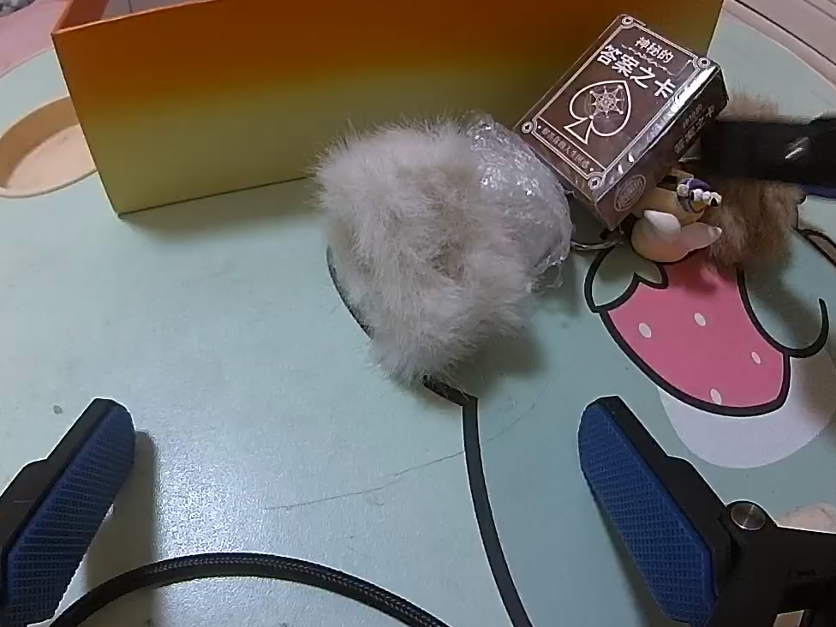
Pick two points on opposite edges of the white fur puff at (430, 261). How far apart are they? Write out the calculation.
Actual size ~ 5.3 cm
Edges: (355, 138), (479, 341)
Size in pixels = sqrt((479 - 355)**2 + (341 - 138)**2) = 238 px
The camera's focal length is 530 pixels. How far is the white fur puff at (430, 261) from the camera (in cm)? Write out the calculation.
Depth = focal length * actual size / size in pixels = 530 * 5.3 / 238 = 11.8 cm
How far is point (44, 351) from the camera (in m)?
0.125
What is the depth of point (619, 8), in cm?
14.7
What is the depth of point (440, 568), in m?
0.091
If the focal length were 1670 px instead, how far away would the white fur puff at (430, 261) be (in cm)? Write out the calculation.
Depth = focal length * actual size / size in pixels = 1670 * 5.3 / 238 = 37.2 cm
